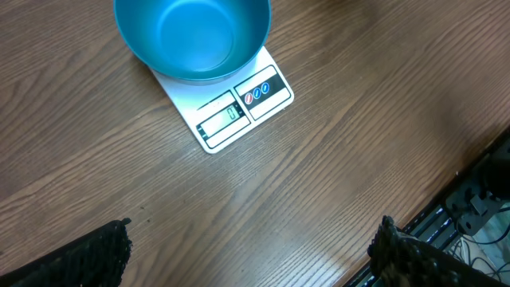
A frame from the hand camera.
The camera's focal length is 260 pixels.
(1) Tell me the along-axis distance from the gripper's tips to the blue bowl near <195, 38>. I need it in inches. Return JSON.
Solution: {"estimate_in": 11.8}
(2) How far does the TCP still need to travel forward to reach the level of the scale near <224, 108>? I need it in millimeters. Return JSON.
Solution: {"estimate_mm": 270}
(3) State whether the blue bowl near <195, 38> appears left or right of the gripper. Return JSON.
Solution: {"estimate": "left"}
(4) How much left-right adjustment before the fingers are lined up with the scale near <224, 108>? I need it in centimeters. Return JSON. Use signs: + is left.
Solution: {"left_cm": 4.3}
